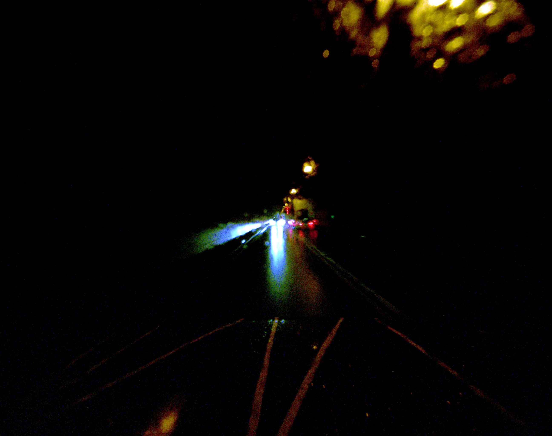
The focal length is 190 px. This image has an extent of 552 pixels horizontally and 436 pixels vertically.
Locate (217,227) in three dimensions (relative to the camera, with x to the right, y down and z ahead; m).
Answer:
(-3.54, 0.44, 11.46)

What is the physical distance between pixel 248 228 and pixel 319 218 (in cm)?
806

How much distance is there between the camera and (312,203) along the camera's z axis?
21073 mm

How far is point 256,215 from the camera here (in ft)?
103

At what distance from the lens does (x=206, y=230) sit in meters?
9.69

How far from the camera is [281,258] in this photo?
8125 mm

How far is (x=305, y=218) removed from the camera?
19976 millimetres

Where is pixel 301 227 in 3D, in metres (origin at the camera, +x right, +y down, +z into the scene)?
(2.65, 0.78, 21.02)

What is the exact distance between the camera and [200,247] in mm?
8596

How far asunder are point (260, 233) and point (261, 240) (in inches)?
300

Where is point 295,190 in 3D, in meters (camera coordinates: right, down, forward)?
(1.97, -3.29, 21.08)

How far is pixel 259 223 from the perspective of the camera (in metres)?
35.5

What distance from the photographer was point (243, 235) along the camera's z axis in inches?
719

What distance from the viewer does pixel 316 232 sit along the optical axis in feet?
66.7
